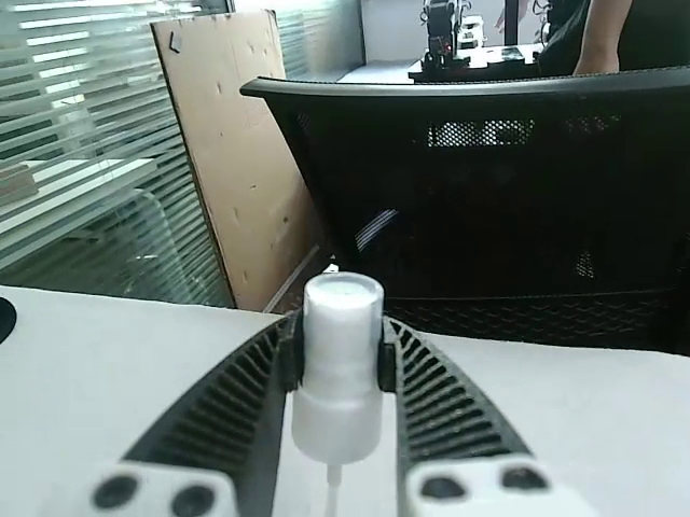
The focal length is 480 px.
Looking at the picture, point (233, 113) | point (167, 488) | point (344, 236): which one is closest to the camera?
point (167, 488)

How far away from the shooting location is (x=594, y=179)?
44.8cm

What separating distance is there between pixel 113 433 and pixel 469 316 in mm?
399

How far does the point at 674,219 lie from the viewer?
0.461 m

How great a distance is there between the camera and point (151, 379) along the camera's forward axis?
1.371 ft

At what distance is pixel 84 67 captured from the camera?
85.1 centimetres

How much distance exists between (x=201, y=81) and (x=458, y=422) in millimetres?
1114

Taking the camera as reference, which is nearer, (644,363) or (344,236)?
(644,363)

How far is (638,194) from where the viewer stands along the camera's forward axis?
0.449 meters

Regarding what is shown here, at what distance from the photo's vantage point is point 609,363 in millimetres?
394

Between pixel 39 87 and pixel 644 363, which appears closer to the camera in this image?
pixel 644 363

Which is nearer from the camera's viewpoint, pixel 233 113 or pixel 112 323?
pixel 112 323

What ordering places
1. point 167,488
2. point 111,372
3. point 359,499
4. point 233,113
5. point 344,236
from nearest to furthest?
point 167,488, point 359,499, point 111,372, point 344,236, point 233,113

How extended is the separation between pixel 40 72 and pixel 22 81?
37mm

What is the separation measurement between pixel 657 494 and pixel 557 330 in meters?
0.291

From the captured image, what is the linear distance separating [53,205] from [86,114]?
0.568 feet

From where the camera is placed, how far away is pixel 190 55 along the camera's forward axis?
3.358 feet

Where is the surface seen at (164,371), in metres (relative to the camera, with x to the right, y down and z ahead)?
(-0.166, 0.098, 0.426)

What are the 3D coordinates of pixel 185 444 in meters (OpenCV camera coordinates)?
(-0.029, 0.032, 0.085)

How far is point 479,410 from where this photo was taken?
9.5 cm

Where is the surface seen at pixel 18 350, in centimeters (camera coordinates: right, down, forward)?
(-31.9, 8.7, 46.3)

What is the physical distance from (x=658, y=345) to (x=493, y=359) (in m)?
0.267

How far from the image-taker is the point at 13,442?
36.7cm
